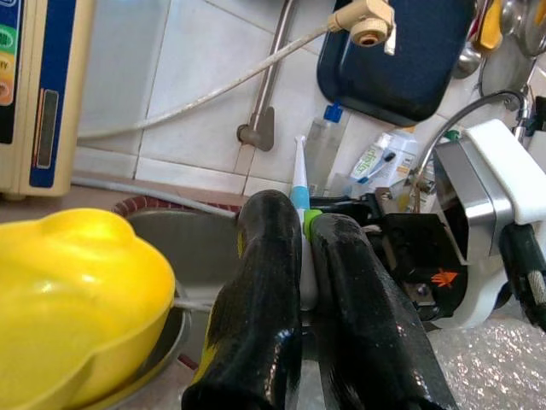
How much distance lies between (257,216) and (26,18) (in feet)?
0.965

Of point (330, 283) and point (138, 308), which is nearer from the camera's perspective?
point (330, 283)

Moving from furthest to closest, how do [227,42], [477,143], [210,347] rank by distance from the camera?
1. [227,42]
2. [477,143]
3. [210,347]

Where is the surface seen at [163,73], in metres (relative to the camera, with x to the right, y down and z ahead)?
(-0.159, -0.183, 0.482)

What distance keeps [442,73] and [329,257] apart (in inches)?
27.36

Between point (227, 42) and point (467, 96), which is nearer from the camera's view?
point (227, 42)

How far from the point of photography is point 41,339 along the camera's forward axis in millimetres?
178

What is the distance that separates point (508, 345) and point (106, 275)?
1.043ft

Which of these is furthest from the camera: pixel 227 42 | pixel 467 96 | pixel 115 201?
pixel 467 96

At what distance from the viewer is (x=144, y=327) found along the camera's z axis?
15.2 centimetres

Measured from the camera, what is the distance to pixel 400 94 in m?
0.634

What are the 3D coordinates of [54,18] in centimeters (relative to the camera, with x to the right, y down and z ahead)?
(-17.7, -14.8, 27.2)

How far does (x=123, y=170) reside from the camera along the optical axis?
498 millimetres

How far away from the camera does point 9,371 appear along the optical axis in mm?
158

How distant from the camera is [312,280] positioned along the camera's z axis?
8.1 centimetres

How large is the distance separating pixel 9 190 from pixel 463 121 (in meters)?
0.917

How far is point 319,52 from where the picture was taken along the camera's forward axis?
60.2cm

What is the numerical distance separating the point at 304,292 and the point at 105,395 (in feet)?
0.415

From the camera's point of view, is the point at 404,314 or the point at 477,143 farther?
the point at 477,143

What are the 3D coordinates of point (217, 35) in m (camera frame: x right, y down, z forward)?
(-0.086, -0.248, 0.504)

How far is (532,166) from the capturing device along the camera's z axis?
11.2 centimetres

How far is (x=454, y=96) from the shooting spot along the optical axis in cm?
82.3

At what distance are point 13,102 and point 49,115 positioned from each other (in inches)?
0.99
